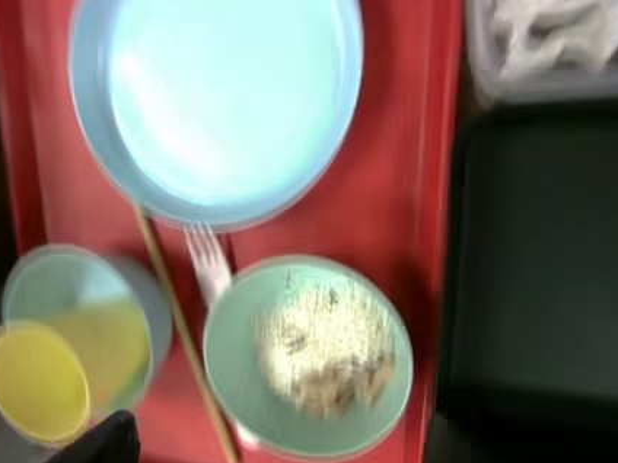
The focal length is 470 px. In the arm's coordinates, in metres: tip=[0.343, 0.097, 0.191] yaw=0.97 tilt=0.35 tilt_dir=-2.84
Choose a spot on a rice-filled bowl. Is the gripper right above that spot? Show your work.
Rice-filled bowl: pixel (308, 363)
Where the gripper would land: (373, 250)
Error right in the picture: about -0.036 m
Error up in the picture: about -0.073 m
Picture right, in the arm's axes = (cos(yaw), sin(yaw)) = (cos(0.97), sin(0.97)) = (0.565, 0.825)
Picture up, in the arm's axes = (-sin(yaw), cos(yaw)) = (-0.825, 0.565)
Move = error right * picture right + error up * picture up = -0.036 * (0.565, 0.825) + (-0.073) * (-0.825, 0.565) = (0.040, -0.071) m
Goal = tip + move = (0.343, 0.097) + (0.040, -0.071) = (0.383, 0.026) m
Length of the move = sqrt(0.040^2 + (-0.071)^2) = 0.081 m
Lined up (within 0.02 m)? 0.081 >= 0.02, so no
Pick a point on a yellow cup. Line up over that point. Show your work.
Yellow cup: pixel (66, 361)
Where the gripper would land: (373, 250)
Error right in the picture: about -0.168 m
Error up in the picture: about -0.064 m
Picture right, in the arm's axes = (cos(yaw), sin(yaw)) = (cos(0.97), sin(0.97)) = (0.565, 0.825)
Picture up, in the arm's axes = (-sin(yaw), cos(yaw)) = (-0.825, 0.565)
Move = error right * picture right + error up * picture up = -0.168 * (0.565, 0.825) + (-0.064) * (-0.825, 0.565) = (-0.042, -0.175) m
Goal = tip + move = (0.343, 0.097) + (-0.042, -0.175) = (0.301, -0.078) m
Length of the move = sqrt((-0.042)^2 + (-0.175)^2) = 0.180 m
Lined up before moving (within 0.02 m)? 0.180 >= 0.02, so no
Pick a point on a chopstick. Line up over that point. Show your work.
Chopstick: pixel (220, 428)
Where the gripper would land: (373, 250)
Error right in the picture: about -0.101 m
Error up in the picture: about -0.137 m
Picture right, in the arm's axes = (cos(yaw), sin(yaw)) = (cos(0.97), sin(0.97)) = (0.565, 0.825)
Picture up, in the arm's axes = (-sin(yaw), cos(yaw)) = (-0.825, 0.565)
Move = error right * picture right + error up * picture up = -0.101 * (0.565, 0.825) + (-0.137) * (-0.825, 0.565) = (0.056, -0.161) m
Goal = tip + move = (0.343, 0.097) + (0.056, -0.161) = (0.399, -0.064) m
Length of the move = sqrt(0.056^2 + (-0.161)^2) = 0.170 m
Lined up before moving (within 0.02 m)? 0.170 >= 0.02, so no
